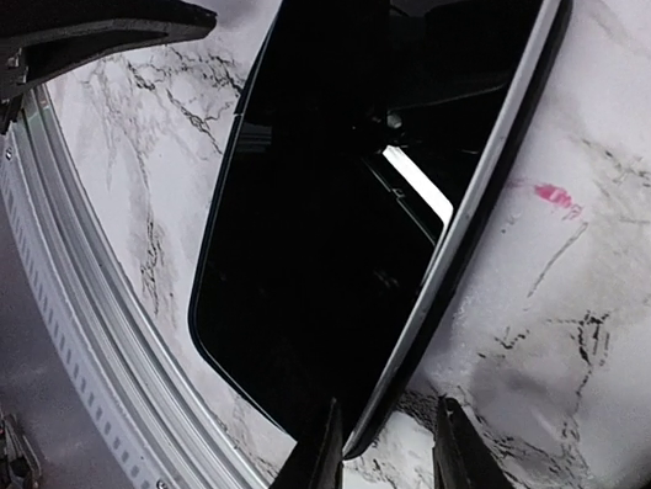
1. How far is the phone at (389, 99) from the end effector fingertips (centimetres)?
~7.6 cm
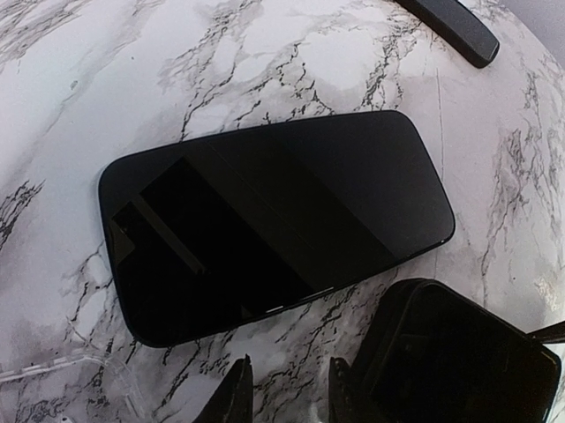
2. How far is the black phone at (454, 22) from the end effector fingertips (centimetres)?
~27.0 cm
